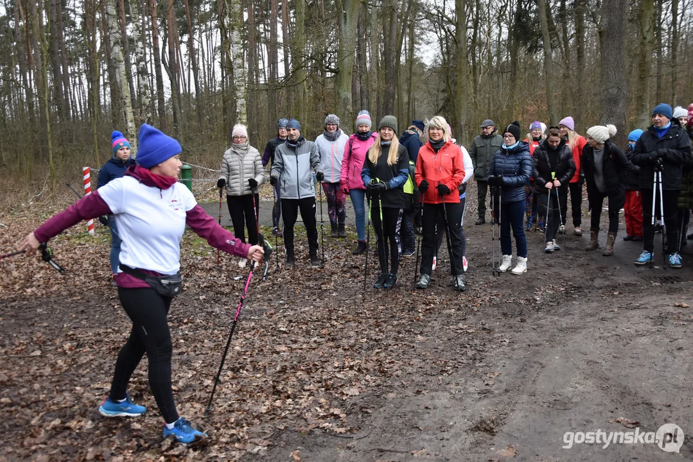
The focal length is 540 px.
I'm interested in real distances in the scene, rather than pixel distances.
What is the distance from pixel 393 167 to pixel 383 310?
77.1 inches

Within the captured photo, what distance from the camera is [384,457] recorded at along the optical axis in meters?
3.77

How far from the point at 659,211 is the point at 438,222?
13.3 ft

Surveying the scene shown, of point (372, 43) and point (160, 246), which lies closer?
point (160, 246)

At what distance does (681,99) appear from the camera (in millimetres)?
30797

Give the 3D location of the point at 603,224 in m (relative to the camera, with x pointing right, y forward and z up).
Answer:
(5.50, 11.60, 0.14)

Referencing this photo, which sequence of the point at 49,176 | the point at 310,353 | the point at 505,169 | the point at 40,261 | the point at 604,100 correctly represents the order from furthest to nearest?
the point at 49,176 > the point at 604,100 > the point at 40,261 > the point at 505,169 > the point at 310,353

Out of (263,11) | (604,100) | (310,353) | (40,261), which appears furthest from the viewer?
(263,11)

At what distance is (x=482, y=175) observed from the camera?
38.0 ft

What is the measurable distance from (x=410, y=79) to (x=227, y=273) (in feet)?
96.2

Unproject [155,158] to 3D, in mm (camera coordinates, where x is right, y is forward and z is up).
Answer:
(-1318, 3742, 499)

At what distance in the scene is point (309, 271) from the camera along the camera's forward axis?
8.95 metres

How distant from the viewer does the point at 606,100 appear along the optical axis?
12008mm

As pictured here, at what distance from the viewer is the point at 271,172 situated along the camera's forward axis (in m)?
8.81

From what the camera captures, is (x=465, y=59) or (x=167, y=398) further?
(x=465, y=59)

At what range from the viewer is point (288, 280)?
852cm

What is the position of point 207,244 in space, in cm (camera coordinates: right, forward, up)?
(-282, 1096, -28)

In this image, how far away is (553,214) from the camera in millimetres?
9578

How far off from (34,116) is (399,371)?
68.3ft

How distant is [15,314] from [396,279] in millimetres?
5277

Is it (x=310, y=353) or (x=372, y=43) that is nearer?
(x=310, y=353)

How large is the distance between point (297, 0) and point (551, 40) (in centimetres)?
1457

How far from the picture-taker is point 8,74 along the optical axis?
26.9 meters
